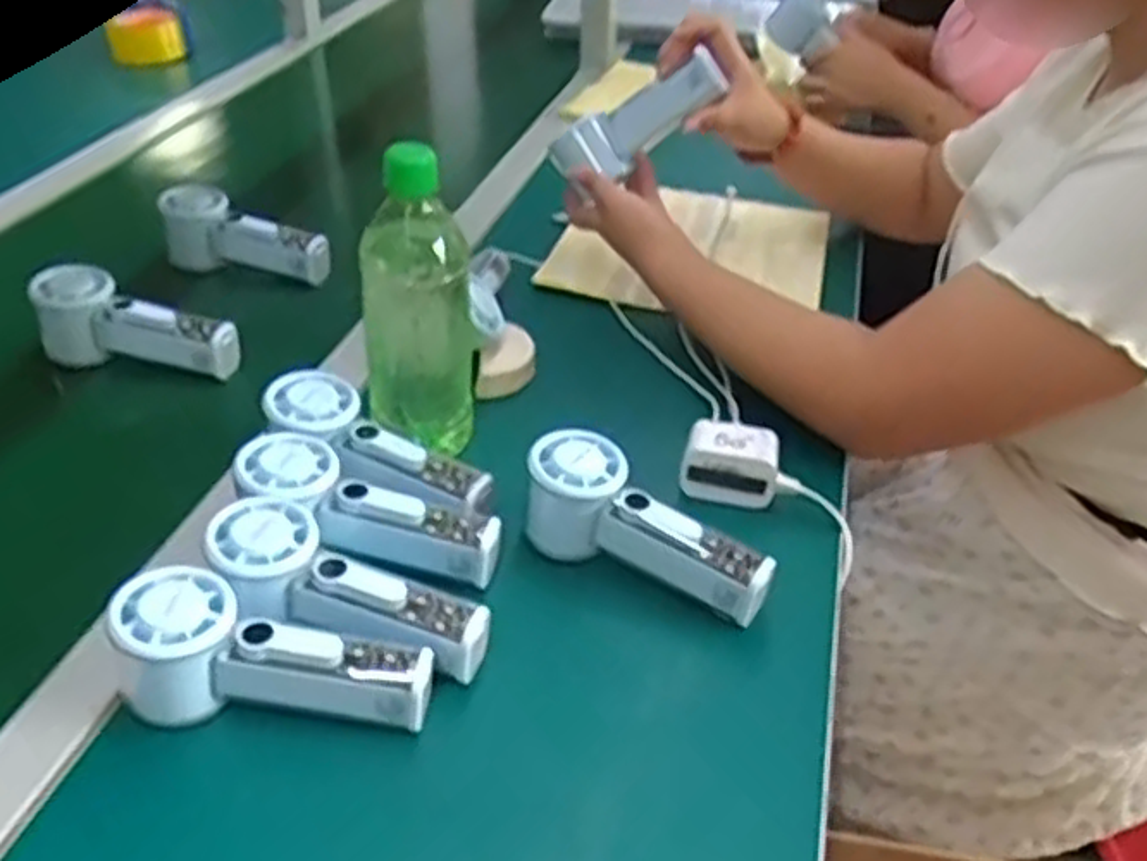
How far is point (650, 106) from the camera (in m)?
0.849
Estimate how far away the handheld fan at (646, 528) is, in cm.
61.1
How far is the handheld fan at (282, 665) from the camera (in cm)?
51.1
